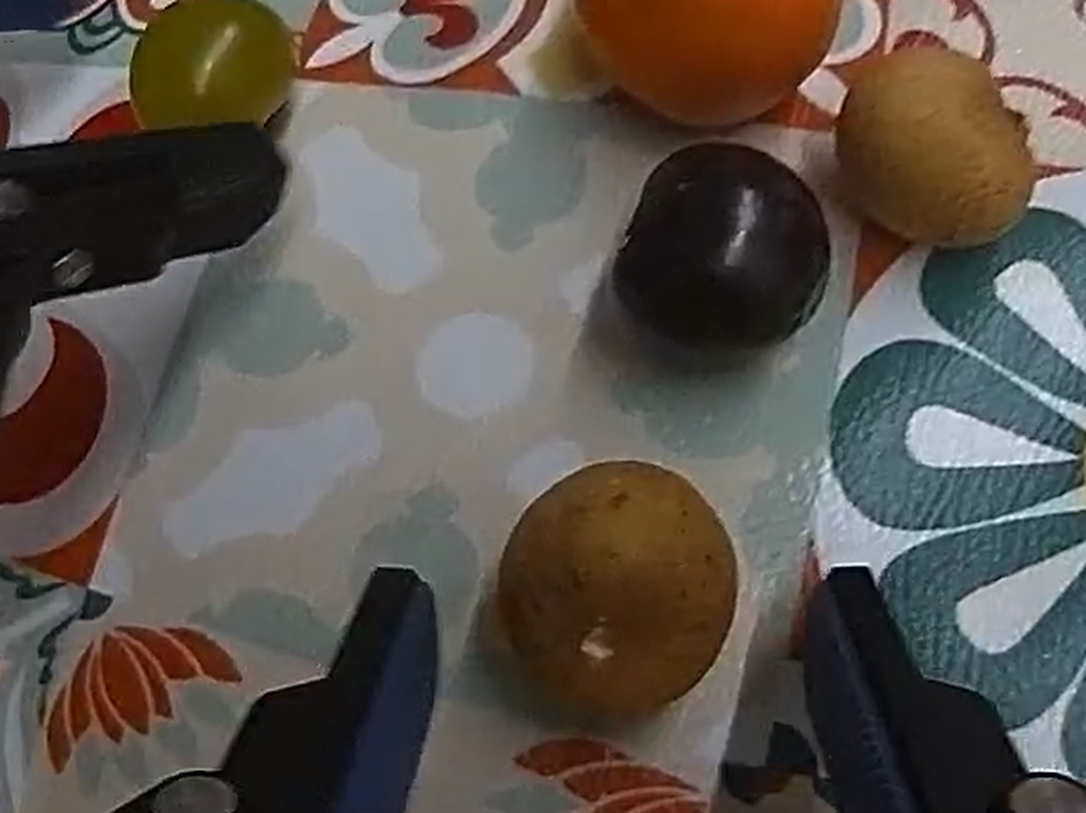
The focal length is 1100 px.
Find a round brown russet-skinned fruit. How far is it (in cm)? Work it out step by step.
Location: (619, 588)
Edges: (530, 505), (697, 684)
Size in the image = √((697 - 530)² + (684 - 505)²) = 245 px
Real size ≈ 2.7 cm
Depth = focal length · real size / size in the image = 1100 · 2.7 / 245 = 12.1 cm
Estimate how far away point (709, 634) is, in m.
0.115
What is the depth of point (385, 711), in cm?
9.5
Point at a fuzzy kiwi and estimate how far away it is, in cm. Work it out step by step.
Location: (934, 146)
Edges: (936, 43), (936, 248)
Size in the image = 248 - 43 = 205 px
Real size ≈ 2.7 cm
Depth = focal length · real size / size in the image = 1100 · 2.7 / 205 = 14.5 cm
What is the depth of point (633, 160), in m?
0.165
